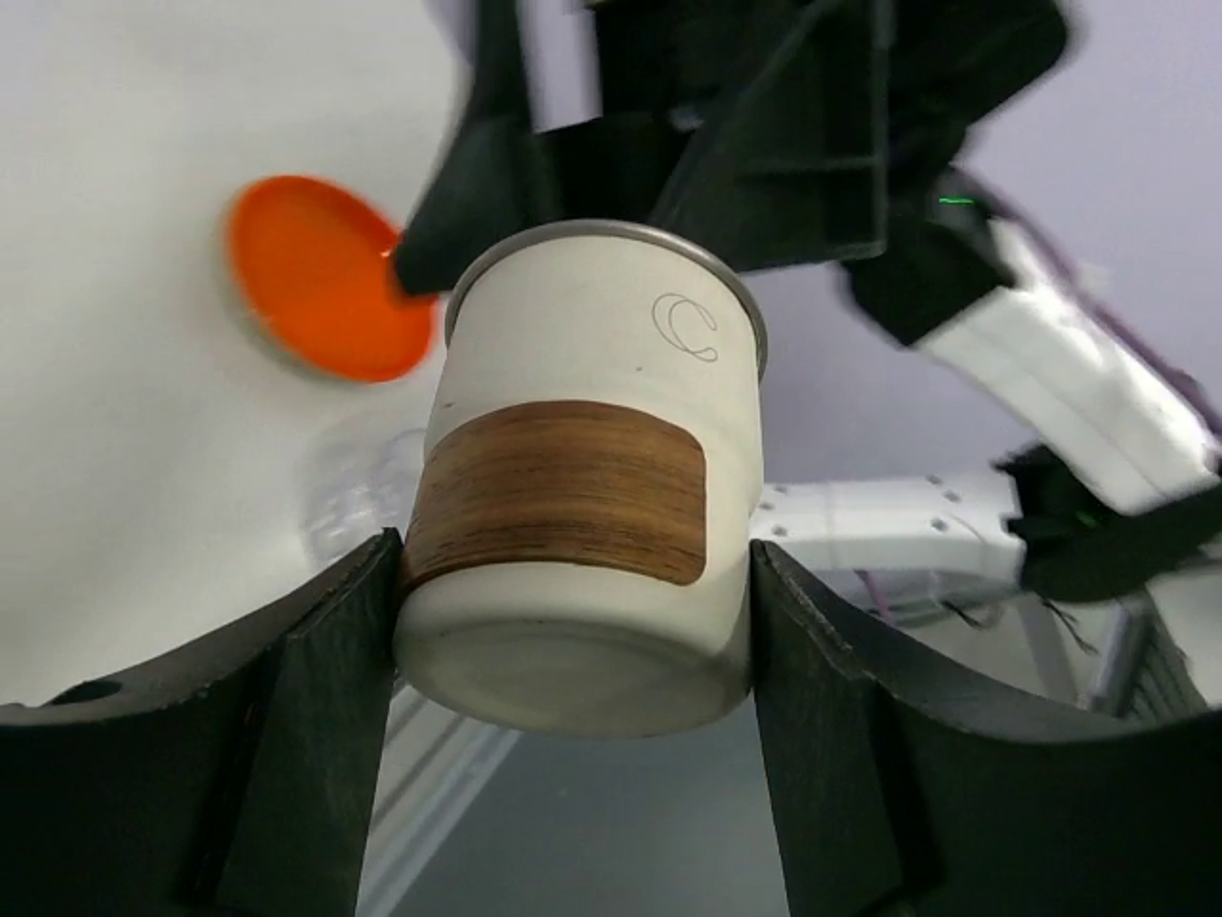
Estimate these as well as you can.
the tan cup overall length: 97 mm.
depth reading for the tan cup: 115 mm.
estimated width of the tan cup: 63 mm.
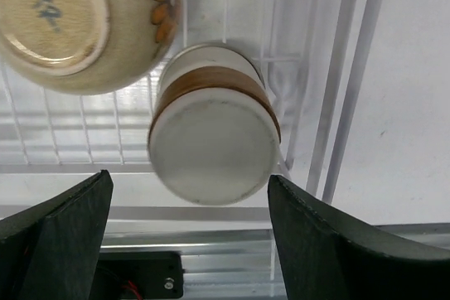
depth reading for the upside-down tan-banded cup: 154 mm.
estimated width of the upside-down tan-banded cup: 62 mm.
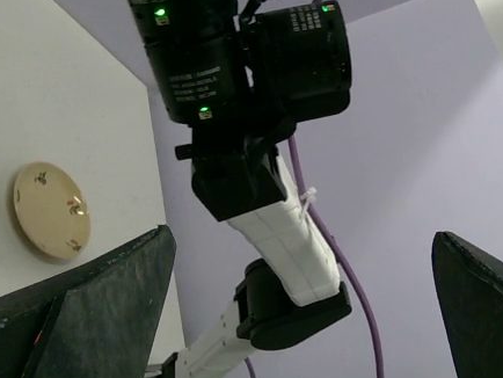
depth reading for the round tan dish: 682 mm.
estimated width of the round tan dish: 149 mm.
